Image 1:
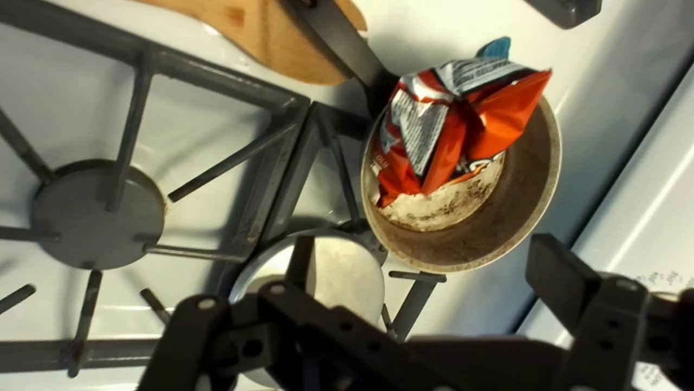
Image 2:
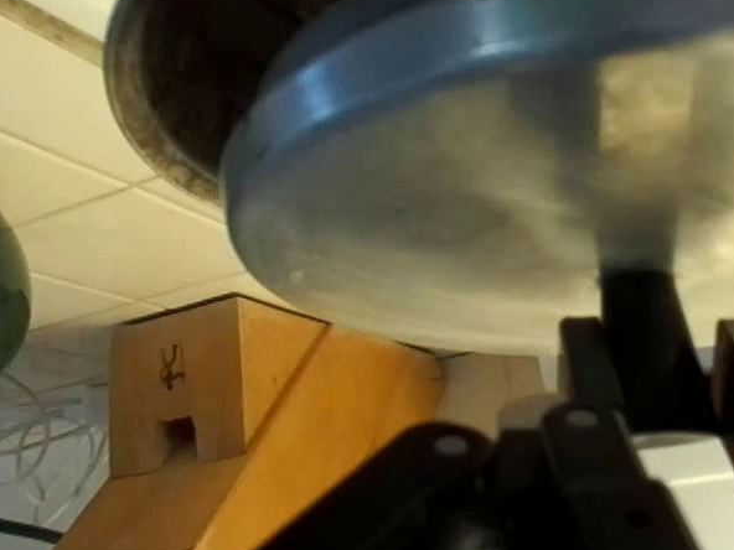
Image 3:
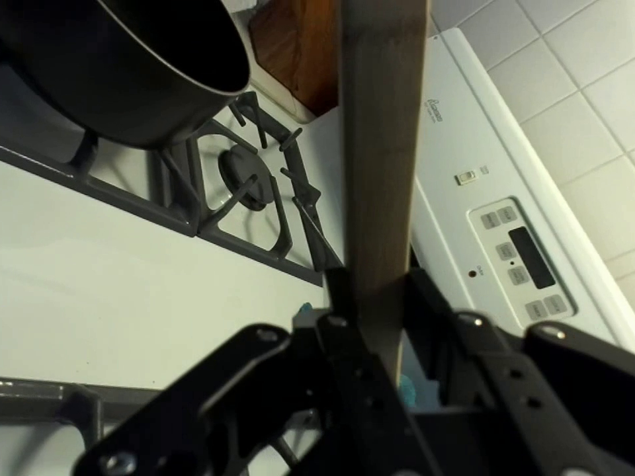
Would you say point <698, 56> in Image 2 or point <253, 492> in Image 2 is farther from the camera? Point <253, 492> in Image 2, it's more distant.
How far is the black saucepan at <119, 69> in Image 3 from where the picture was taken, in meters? The camera is 0.288 m from the black saucepan at <119, 69> in Image 3.
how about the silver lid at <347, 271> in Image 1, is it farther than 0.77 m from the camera No.
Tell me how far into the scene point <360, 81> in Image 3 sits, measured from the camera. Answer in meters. 0.121 m from the camera.
